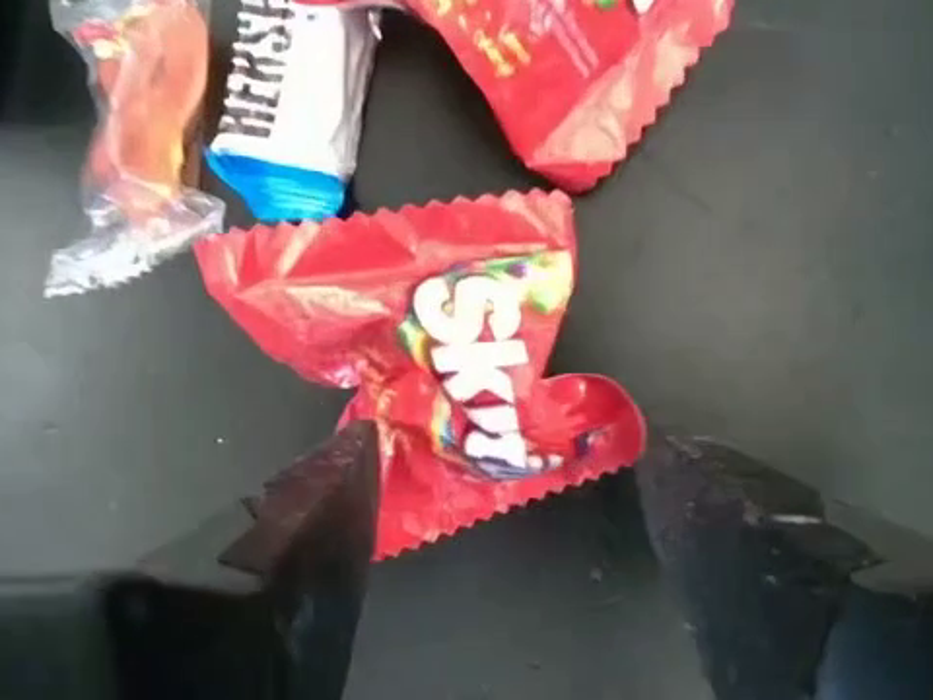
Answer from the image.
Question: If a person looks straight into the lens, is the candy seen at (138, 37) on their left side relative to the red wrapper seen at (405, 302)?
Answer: No.

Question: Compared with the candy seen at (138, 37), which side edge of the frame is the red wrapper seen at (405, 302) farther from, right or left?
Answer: Left.

